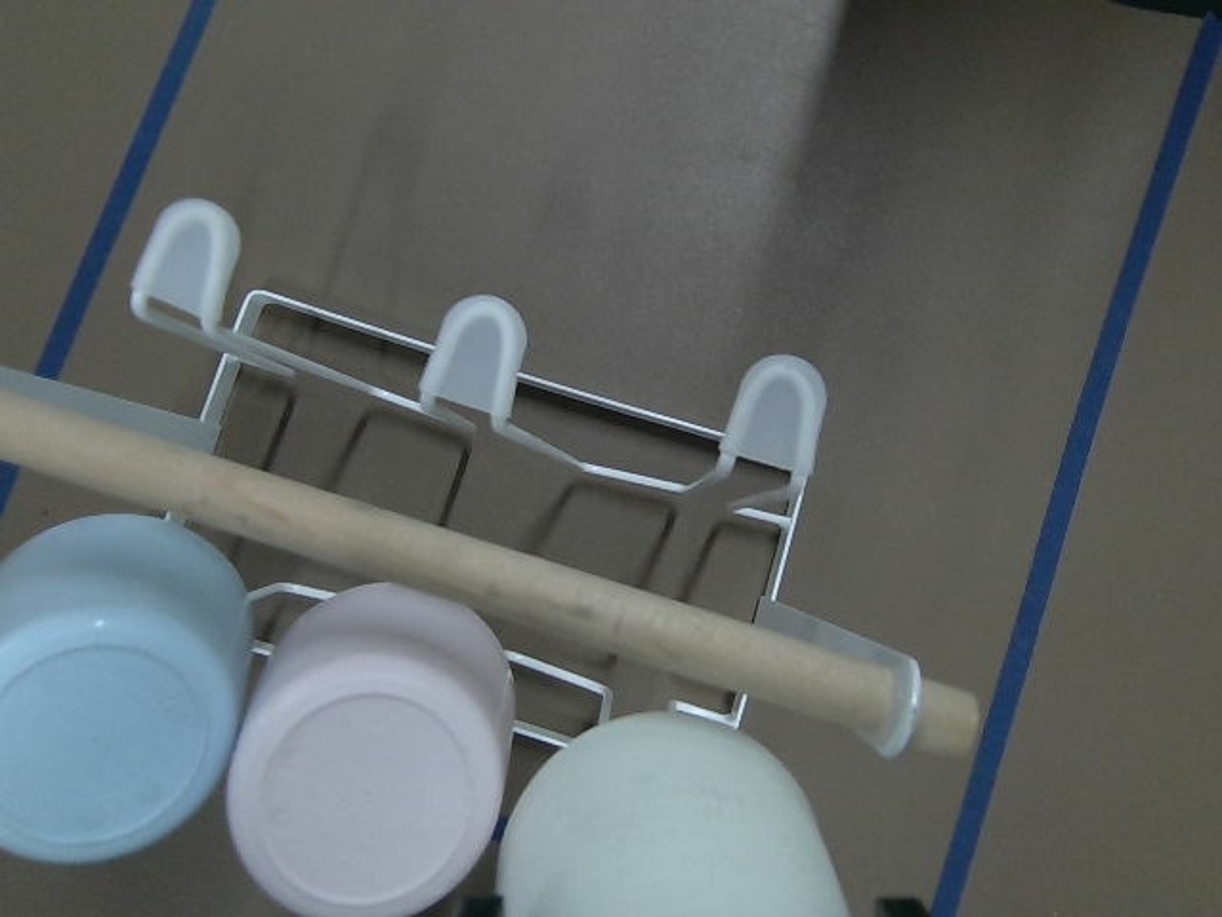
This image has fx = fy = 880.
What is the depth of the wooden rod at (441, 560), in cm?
17.3
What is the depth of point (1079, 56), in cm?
37.0
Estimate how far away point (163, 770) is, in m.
0.195
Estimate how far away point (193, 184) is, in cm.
35.9
